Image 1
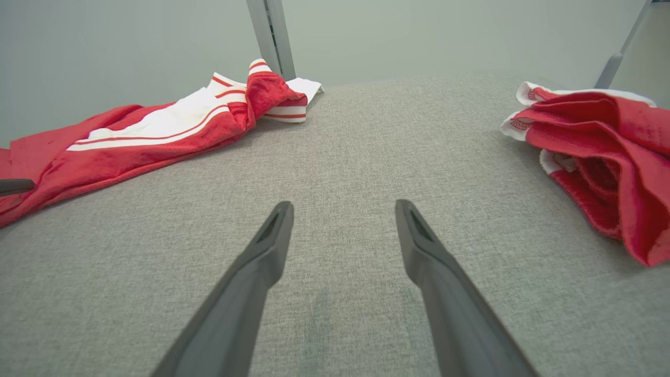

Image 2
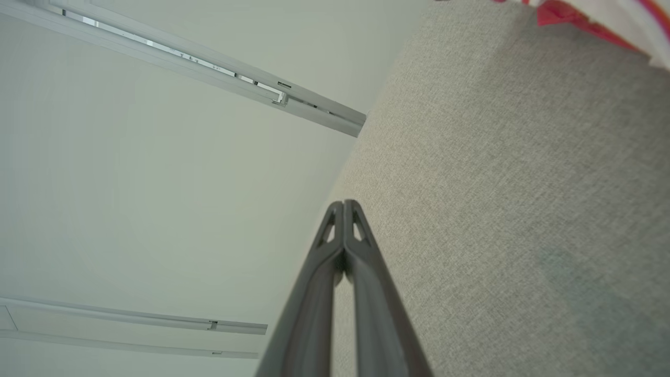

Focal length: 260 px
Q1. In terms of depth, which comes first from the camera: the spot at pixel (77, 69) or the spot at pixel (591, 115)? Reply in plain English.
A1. In the depth comparison of the spot at pixel (77, 69) and the spot at pixel (591, 115), the closer one is the spot at pixel (591, 115).

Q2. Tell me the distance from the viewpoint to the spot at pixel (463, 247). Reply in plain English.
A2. The camera is separated from the spot at pixel (463, 247) by 6.6 inches.

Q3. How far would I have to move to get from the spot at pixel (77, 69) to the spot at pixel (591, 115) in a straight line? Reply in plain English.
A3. Between the spot at pixel (77, 69) and the spot at pixel (591, 115), the distance is 33.2 inches.

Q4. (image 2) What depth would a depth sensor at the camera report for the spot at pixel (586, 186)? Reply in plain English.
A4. Relative to the camera, the spot at pixel (586, 186) sits at a depth of 4.6 inches.

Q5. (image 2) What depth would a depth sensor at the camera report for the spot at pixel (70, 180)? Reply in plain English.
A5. As far as I can tell, the spot at pixel (70, 180) is 25.5 inches from the camera.

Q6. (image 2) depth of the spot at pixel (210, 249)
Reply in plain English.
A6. Along the camera's viewing axis, the spot at pixel (210, 249) is 33.6 inches out.

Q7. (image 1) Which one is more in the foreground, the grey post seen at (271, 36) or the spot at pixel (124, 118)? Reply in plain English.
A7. Of the grey post seen at (271, 36) and the spot at pixel (124, 118), nearest the camera position is the spot at pixel (124, 118).

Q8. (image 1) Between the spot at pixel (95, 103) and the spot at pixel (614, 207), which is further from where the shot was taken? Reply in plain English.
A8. Comparing the spot at pixel (614, 207) with the spot at pixel (95, 103), the object at greater depth is the spot at pixel (95, 103).

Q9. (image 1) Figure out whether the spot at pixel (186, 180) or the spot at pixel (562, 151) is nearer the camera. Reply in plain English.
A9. Comparing how far the spot at pixel (562, 151) and the spot at pixel (186, 180) are from the camera, the nearer is the spot at pixel (562, 151).

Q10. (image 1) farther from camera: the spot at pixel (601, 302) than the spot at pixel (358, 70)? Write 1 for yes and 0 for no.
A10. 0

